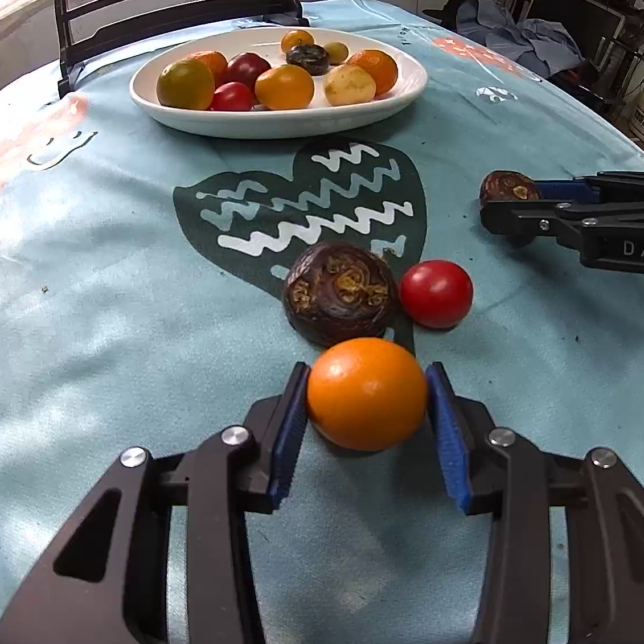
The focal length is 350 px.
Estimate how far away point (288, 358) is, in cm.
13.2
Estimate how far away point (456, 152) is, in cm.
23.9
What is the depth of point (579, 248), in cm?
12.5
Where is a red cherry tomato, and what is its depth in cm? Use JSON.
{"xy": [435, 294], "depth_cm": 13.8}
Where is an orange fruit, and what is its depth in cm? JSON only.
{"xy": [367, 393], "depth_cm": 9.5}
